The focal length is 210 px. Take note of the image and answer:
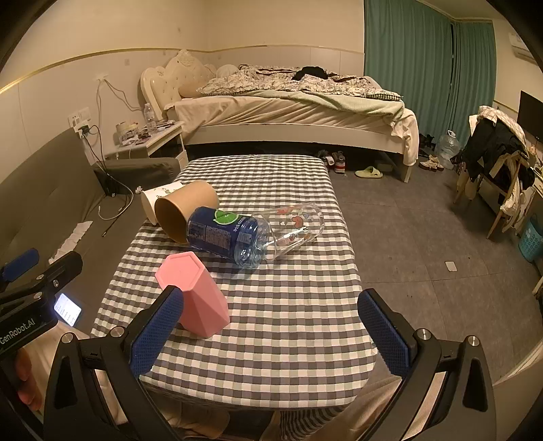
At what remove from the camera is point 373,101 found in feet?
3.742

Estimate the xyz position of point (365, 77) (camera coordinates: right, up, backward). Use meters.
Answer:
(1.001, 1.602, -1.630)

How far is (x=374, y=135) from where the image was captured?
1279 millimetres

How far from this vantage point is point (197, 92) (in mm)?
1378

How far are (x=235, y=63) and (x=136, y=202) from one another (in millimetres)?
2474

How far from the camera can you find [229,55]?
2.047m

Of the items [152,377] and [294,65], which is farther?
[294,65]

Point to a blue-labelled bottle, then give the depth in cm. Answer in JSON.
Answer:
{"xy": [225, 235], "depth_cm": 26.5}

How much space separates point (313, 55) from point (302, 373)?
302.3 cm

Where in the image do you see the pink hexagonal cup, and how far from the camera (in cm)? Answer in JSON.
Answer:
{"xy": [191, 293], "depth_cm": 17.0}

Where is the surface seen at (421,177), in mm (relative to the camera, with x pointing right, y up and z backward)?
(1439, 481, -1588)

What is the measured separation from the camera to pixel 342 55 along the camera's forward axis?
191.6 centimetres

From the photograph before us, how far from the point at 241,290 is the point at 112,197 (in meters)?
0.985

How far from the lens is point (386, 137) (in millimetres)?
1270

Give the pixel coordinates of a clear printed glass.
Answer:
(295, 225)

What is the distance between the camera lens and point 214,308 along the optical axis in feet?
0.668

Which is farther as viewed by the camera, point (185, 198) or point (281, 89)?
point (281, 89)

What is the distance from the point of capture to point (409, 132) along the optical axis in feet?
3.888

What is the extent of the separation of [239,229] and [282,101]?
1.302 m

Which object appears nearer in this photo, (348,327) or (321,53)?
(348,327)
